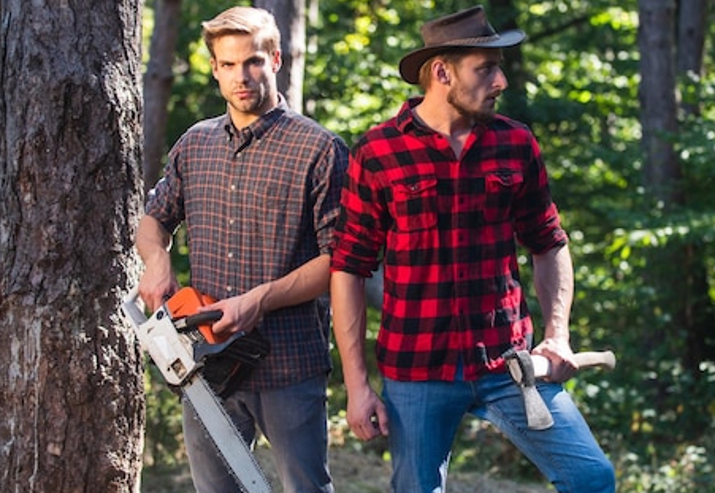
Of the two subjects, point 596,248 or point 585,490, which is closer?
point 585,490

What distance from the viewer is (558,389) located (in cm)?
401

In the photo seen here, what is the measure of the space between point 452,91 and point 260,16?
69 cm

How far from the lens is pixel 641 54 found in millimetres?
14164

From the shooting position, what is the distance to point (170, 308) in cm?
405

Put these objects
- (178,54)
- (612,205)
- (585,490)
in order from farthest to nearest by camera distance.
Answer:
(178,54), (612,205), (585,490)

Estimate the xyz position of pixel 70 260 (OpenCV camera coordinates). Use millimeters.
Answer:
(-989, 49, 4303)

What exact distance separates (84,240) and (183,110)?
39.6 ft

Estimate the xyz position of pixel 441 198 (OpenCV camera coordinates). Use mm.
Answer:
(260, -147, 3909)

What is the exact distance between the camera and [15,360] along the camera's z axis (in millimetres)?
4287

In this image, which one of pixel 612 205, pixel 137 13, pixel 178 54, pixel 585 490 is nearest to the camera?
pixel 585 490

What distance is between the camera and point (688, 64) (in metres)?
16.6

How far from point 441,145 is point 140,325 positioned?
1148mm

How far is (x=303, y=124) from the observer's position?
4.21 meters

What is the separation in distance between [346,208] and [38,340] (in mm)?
1171

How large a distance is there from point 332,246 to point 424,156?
0.43 metres

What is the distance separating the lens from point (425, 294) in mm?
3948

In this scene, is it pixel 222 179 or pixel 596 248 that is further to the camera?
pixel 596 248

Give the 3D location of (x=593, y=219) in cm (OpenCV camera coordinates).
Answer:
(319, -36, 1712)

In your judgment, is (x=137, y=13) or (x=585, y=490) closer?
(x=585, y=490)

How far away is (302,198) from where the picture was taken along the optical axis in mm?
4155

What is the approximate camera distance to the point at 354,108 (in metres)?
14.3

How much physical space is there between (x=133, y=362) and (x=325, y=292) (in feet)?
2.64
